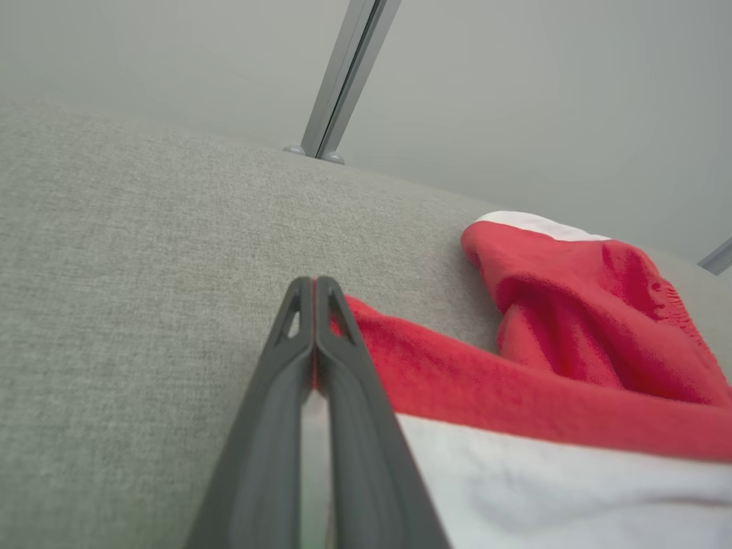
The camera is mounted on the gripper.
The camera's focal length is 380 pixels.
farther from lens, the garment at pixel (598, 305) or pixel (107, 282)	the garment at pixel (598, 305)
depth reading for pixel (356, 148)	61.3 cm
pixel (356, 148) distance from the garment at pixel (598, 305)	51.5 cm
